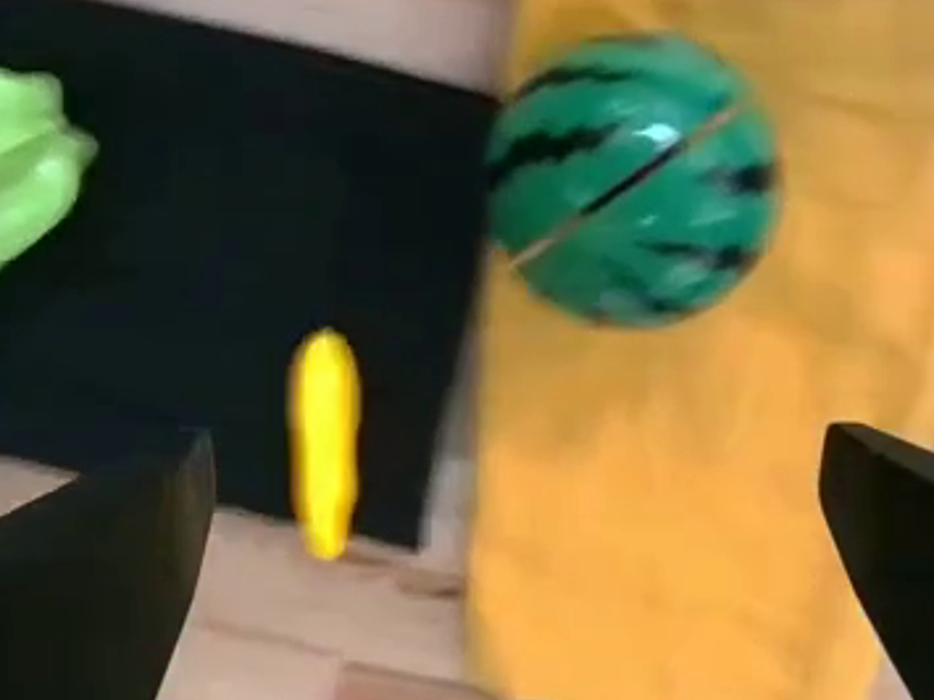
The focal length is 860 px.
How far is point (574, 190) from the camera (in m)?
0.160
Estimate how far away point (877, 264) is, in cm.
21.1
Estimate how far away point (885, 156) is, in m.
0.202
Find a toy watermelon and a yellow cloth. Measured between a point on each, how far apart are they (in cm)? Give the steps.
Toy watermelon: pixel (632, 140), depth ~ 15.6 cm
Yellow cloth: pixel (669, 617), depth ~ 26.0 cm
Gap in the image plane ~ 12.9 cm
Depth gap = 26.0 - 15.6 = 10.4 cm
Distance = sqrt(gap in the image plane**2 + depth gap**2) = sqrt(12.9**2 + 10.4**2) = 16.6 cm
